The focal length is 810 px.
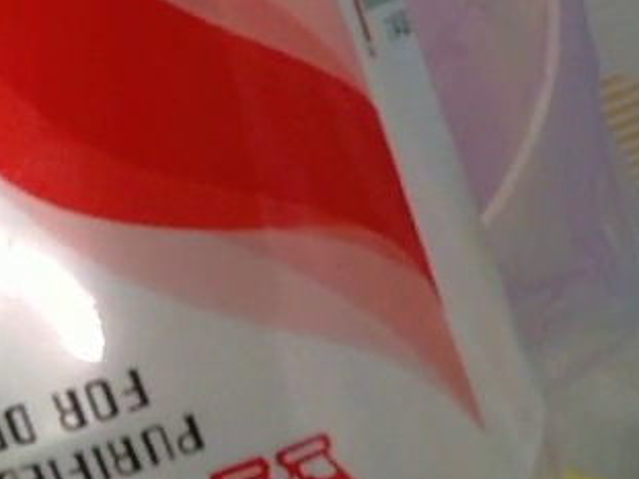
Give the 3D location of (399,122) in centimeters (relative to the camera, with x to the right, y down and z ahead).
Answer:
(0.6, -0.9, 6.5)

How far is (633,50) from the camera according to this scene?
1.155ft

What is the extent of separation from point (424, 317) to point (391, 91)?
18 mm

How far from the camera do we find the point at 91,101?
0.173 ft

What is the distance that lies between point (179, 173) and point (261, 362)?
0.01 meters

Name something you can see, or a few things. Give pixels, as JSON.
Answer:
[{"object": "clear bottle", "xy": [120, 223]}]

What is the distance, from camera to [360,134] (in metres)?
0.06

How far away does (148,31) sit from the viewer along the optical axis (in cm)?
5.4

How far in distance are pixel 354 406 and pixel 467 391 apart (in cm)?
1.1

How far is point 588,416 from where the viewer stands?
0.46m

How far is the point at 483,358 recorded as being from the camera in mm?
68

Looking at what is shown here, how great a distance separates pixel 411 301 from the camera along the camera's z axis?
0.06m

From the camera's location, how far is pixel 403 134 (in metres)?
0.07

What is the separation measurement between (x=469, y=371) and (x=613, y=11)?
308 millimetres

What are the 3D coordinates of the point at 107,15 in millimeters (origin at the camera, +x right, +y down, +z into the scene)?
(-14, -15, 53)
